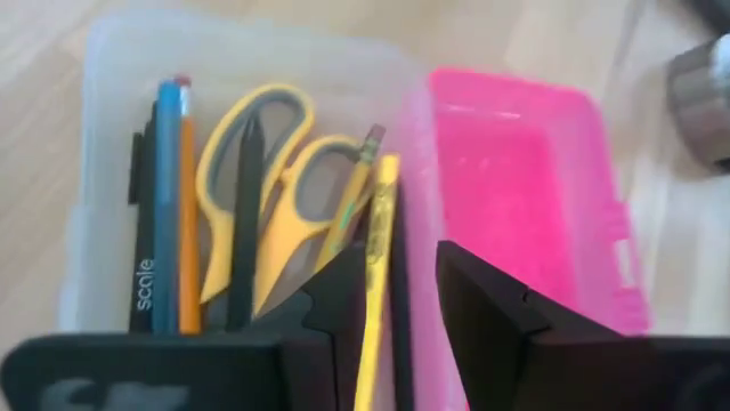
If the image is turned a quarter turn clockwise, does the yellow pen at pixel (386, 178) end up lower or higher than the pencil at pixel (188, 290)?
lower

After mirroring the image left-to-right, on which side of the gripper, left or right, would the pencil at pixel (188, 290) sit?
right

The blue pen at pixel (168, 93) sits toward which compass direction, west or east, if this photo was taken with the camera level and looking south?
east

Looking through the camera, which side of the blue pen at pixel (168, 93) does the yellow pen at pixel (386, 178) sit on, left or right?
right

